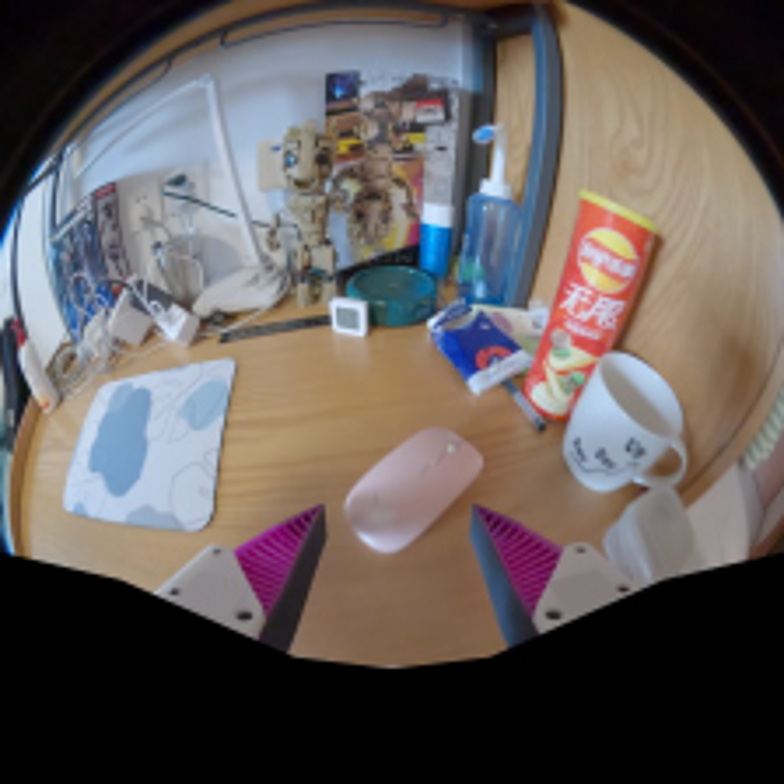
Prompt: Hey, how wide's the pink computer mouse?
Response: A grasp on the pink computer mouse requires a jaw opening of about 5.5 centimeters.

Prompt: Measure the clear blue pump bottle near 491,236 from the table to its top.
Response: The clear blue pump bottle near 491,236 rises 18.6 centimeters from the table.

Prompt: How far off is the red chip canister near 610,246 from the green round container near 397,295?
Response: Measured point to point, the green round container near 397,295 and the red chip canister near 610,246 are 27.8 centimeters apart.

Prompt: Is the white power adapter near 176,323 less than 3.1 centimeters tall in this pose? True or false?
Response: False.

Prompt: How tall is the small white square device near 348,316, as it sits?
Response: In this pose, the height of the small white square device near 348,316 is 4.2 centimeters.

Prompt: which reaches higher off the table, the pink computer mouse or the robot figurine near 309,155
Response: Of the pink computer mouse and the robot figurine near 309,155, the robot figurine is taller.

